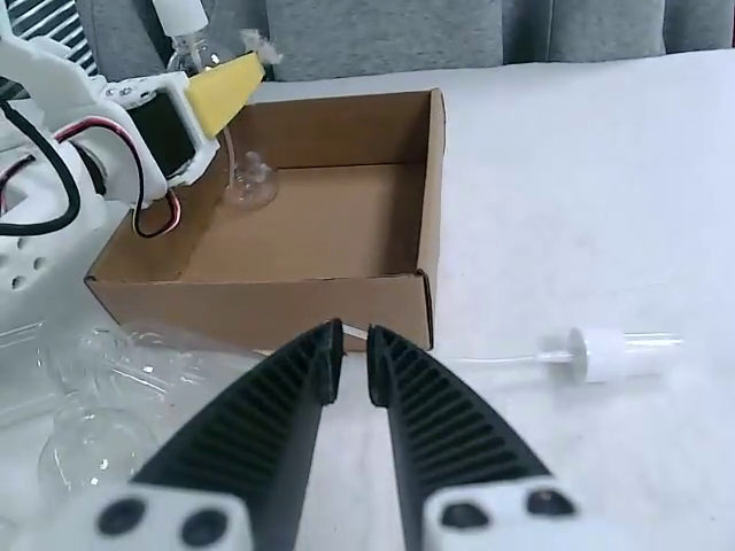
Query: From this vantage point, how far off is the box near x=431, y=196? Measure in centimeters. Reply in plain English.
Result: The camera is separated from the box near x=431, y=196 by 23.0 centimeters.
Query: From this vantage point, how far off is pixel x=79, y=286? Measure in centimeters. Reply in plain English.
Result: The camera is separated from pixel x=79, y=286 by 30.7 centimeters.
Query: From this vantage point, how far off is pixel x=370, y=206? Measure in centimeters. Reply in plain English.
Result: The camera is separated from pixel x=370, y=206 by 31.2 centimeters.
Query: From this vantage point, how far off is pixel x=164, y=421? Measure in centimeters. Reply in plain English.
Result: The camera is separated from pixel x=164, y=421 by 23.2 centimeters.
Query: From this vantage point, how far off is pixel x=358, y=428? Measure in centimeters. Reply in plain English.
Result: The camera is separated from pixel x=358, y=428 by 22.1 centimeters.
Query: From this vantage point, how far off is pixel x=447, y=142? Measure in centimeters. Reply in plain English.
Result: The camera is separated from pixel x=447, y=142 by 35.6 centimeters.
